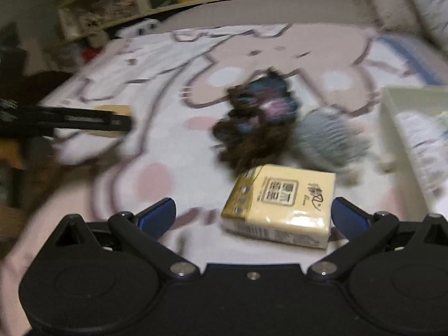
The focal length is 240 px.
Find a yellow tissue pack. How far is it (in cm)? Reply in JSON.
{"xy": [272, 202], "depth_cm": 14.6}
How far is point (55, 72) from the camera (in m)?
0.841
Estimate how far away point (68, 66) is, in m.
1.309
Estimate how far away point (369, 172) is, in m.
0.193
